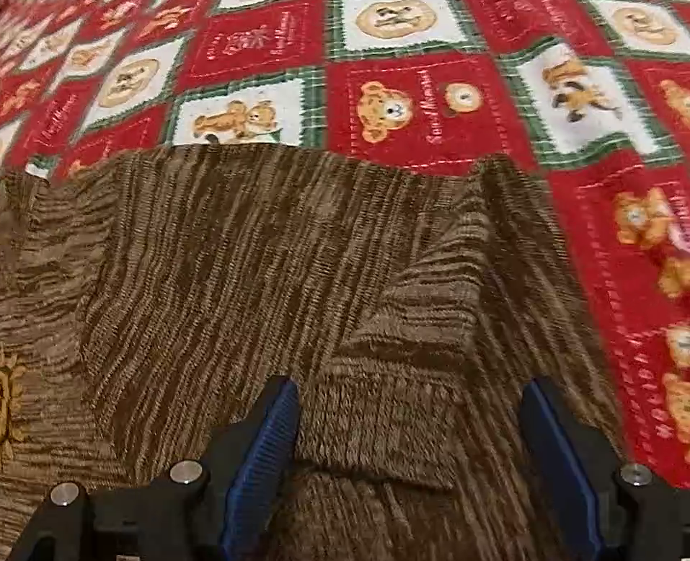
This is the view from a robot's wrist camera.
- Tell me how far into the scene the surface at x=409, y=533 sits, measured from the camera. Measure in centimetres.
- 10.9 centimetres
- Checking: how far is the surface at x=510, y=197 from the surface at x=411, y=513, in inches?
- 4.8 inches
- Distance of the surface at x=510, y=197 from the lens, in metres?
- 0.163 metres
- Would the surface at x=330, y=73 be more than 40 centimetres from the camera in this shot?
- Nope
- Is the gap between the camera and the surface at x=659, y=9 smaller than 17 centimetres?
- Nope
